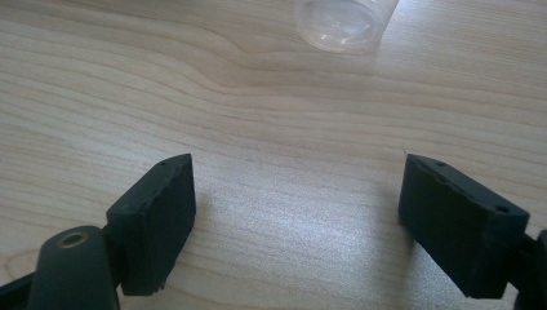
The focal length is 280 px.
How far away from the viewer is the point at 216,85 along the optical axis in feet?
0.440

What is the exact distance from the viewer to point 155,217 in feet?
0.213

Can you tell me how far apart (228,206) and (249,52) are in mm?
83

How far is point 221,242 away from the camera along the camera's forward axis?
9.9 centimetres

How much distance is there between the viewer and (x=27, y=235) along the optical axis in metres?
0.100

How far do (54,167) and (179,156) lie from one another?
2.57 inches

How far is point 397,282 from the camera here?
0.303 feet

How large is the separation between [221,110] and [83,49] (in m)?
0.087

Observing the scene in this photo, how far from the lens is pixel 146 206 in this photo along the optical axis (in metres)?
0.062

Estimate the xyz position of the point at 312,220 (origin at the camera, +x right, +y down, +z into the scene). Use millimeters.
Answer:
(15, 24, 103)

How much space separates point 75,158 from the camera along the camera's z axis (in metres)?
0.116

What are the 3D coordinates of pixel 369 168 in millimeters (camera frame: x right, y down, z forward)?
(39, 6, 112)

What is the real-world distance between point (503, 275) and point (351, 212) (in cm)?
4.8

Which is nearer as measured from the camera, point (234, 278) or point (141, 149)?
point (234, 278)

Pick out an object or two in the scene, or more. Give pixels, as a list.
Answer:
- small clear cup (346,22)

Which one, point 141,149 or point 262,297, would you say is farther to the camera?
point 141,149

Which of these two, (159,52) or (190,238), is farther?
(159,52)

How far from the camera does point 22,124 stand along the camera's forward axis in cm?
12.4
